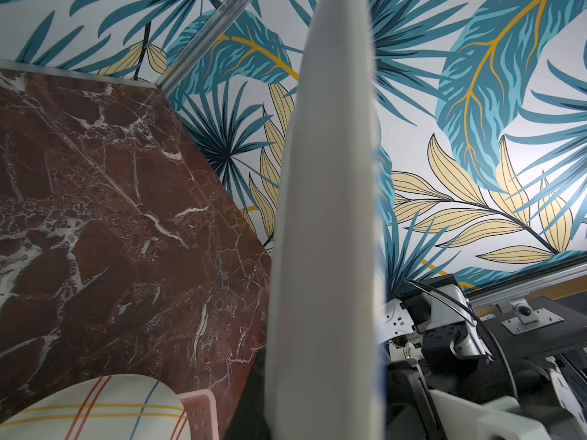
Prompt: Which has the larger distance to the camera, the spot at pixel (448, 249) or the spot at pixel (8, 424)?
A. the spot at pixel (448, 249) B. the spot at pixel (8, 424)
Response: A

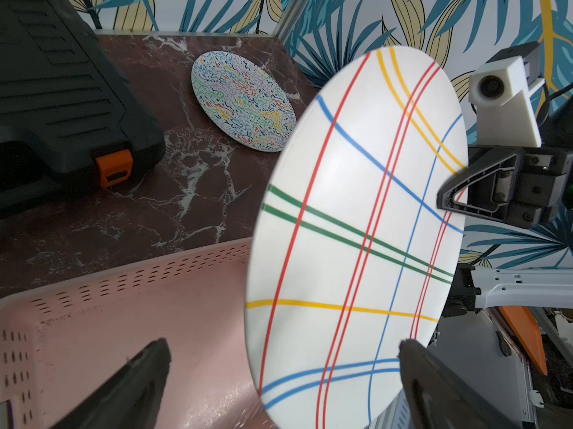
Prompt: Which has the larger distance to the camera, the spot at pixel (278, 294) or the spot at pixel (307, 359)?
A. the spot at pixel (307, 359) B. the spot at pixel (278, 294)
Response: A

